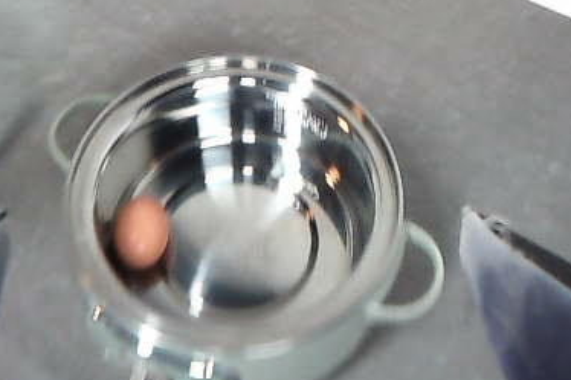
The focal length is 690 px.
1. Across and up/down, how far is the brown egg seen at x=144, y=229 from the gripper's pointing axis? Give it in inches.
left: 3.1 inches, then down: 8.0 inches
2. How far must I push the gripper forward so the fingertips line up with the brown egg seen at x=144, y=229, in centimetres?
roughly 32.3 centimetres
